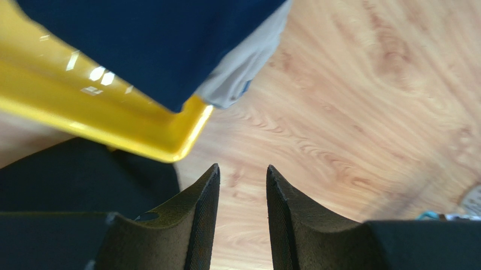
Q1. how far sideways is the yellow plastic bin at 61,90 from the tool tip
Reply in plain English.
A1. Estimate: 6.8 inches to the left.

Q2. How far forward, along the gripper's axis, is the yellow plastic bin at 61,90 from the tips of the jaws? Reply in plain English.
A2. Close to 3.8 inches.

